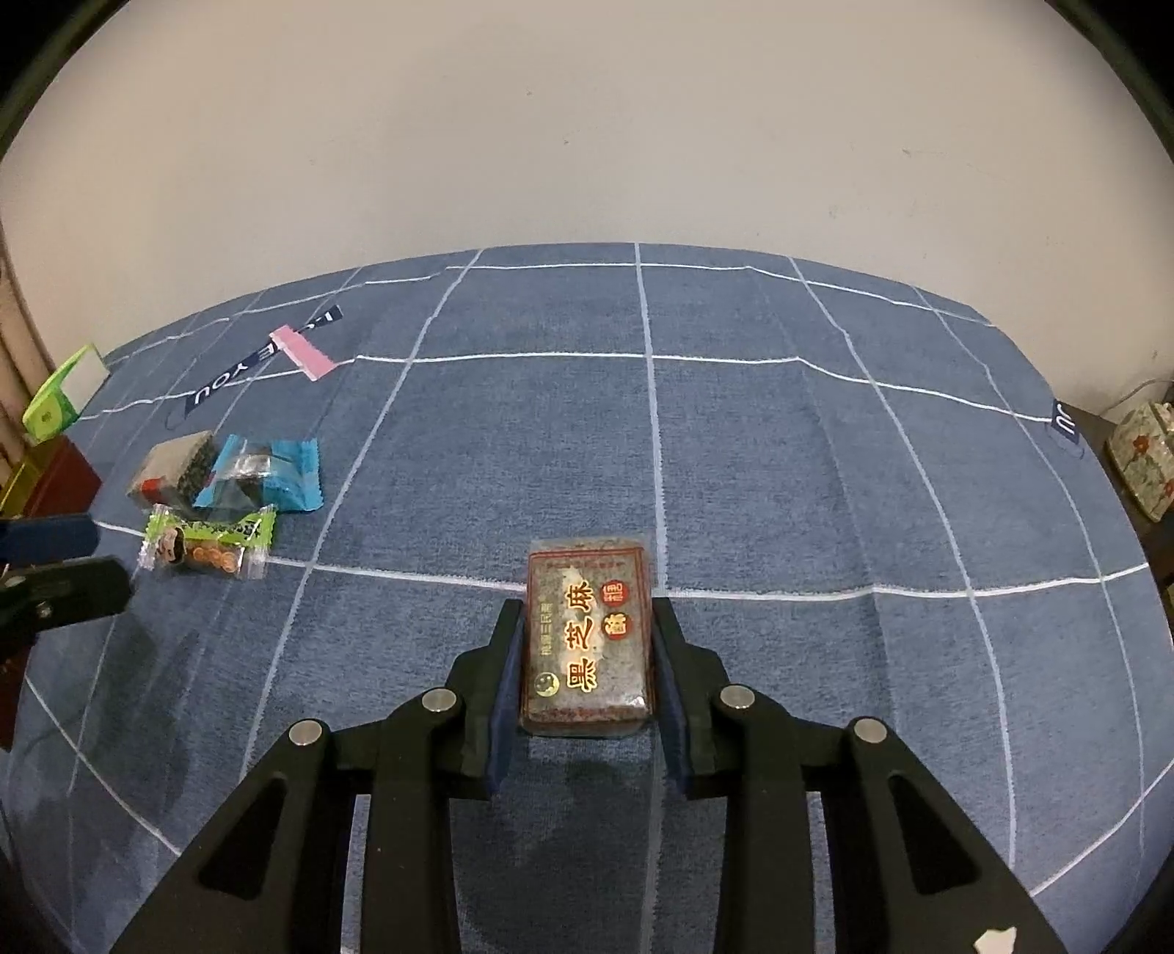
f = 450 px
the brown snack pack at (588, 604) span across: 0.029 m.
